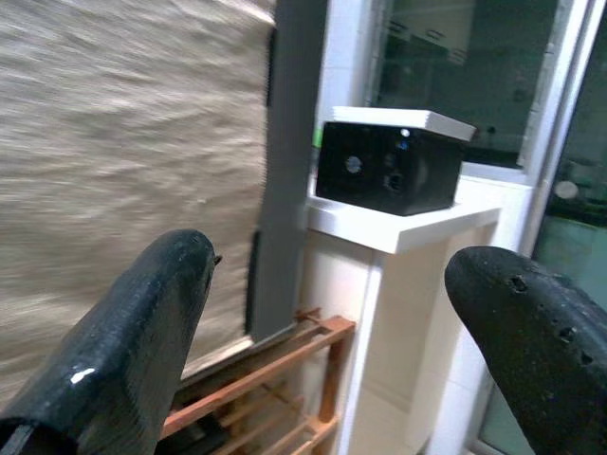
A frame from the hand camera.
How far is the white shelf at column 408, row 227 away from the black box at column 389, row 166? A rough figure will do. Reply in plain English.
It's about 5 in.
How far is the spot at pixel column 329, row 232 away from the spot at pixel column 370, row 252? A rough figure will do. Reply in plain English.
It's about 3 in.
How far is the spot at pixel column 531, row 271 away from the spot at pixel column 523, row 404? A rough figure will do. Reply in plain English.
It's about 1 in.
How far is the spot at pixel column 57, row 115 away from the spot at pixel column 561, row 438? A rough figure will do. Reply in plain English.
It's about 12 in.
